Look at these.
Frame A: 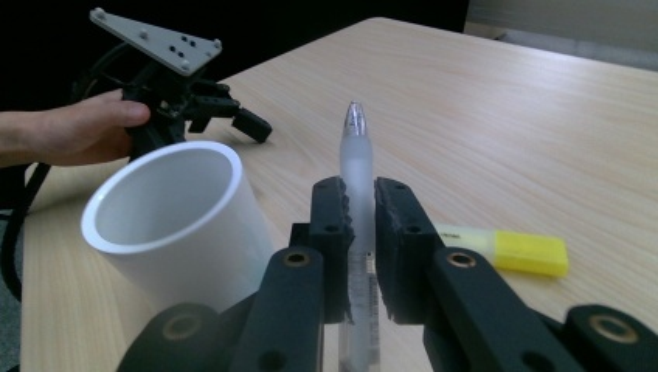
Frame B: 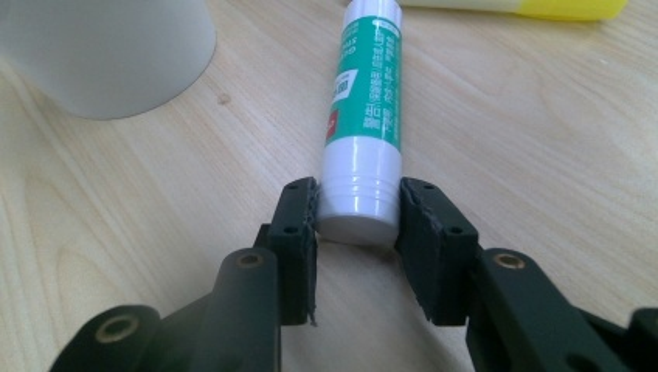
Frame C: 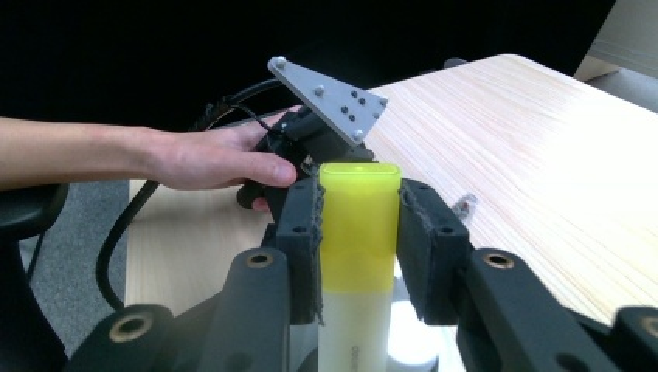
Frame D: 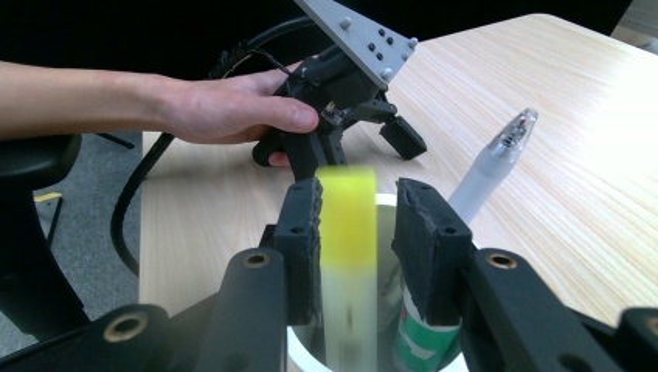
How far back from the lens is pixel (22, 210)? 11.7 inches
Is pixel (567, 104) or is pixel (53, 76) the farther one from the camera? Pixel (567, 104)
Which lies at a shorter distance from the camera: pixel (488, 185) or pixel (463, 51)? Pixel (488, 185)
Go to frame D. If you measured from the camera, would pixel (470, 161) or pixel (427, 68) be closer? Pixel (470, 161)
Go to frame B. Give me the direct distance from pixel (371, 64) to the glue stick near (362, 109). 0.7 inches
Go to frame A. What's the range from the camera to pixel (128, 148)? 13.4 inches
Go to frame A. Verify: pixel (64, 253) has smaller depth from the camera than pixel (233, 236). No
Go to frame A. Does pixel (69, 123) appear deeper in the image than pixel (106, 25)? Yes
